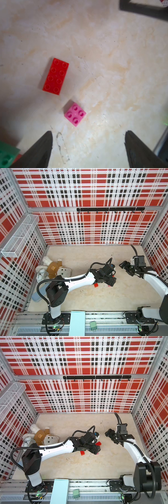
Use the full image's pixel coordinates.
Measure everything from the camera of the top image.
claw alignment to the loose red studded oblong brick seen at (55, 76) (centimeters; use signs: + is right and up): (-6.4, +1.5)
the small pink studded square brick seen at (75, 114) horizontal side vs hand: left
gripper advance to level with the small pink studded square brick seen at (75, 114) (centimeters): 7.6
